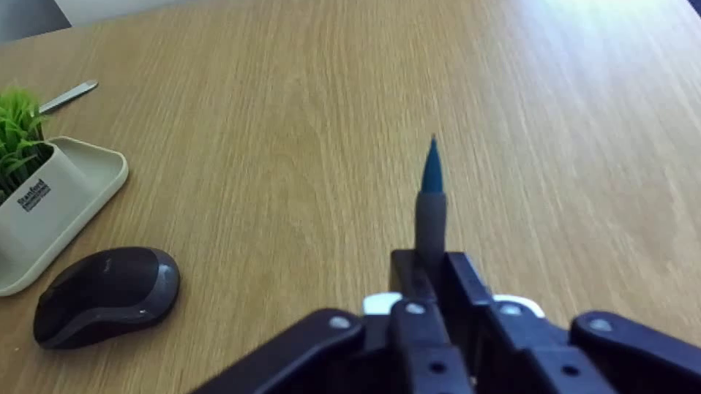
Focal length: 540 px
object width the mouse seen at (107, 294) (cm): 5.4
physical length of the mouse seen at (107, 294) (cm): 9.3
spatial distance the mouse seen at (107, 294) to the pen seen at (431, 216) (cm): 23.4
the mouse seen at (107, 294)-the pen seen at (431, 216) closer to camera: pen
